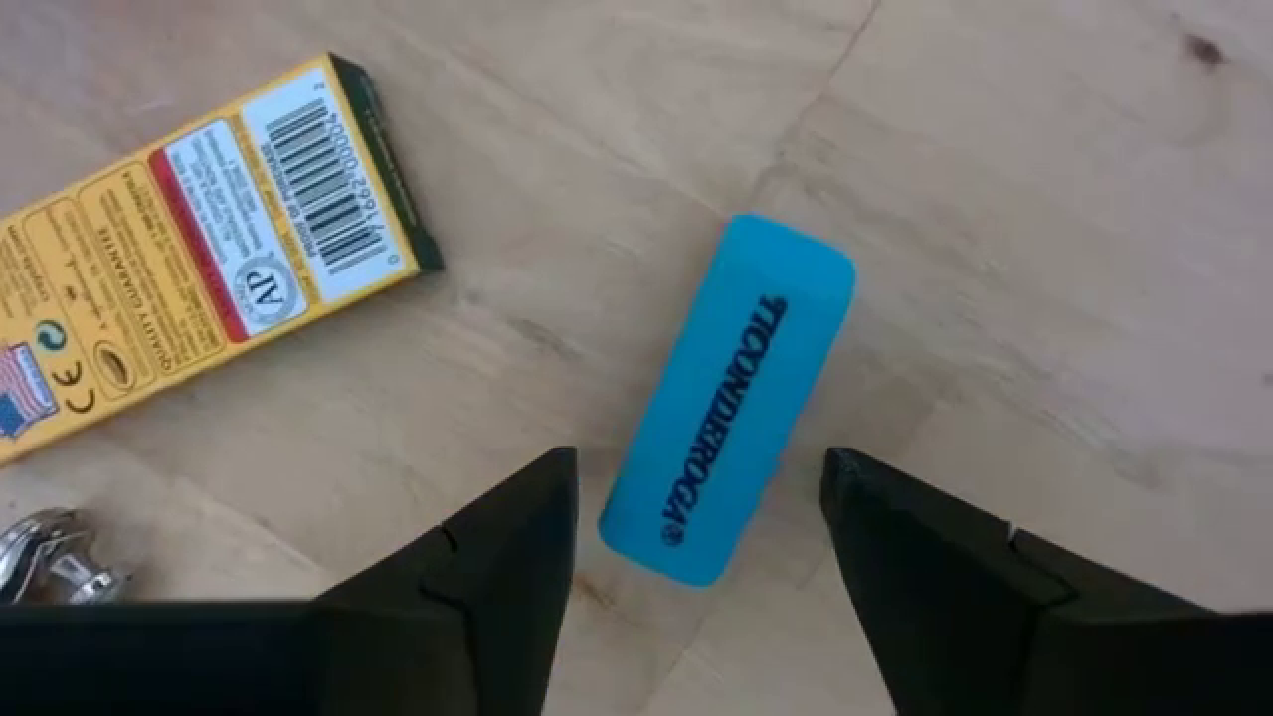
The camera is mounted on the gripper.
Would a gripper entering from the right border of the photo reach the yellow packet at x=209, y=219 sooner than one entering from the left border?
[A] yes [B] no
B
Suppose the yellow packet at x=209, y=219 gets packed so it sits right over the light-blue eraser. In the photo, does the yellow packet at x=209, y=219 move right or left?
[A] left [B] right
B
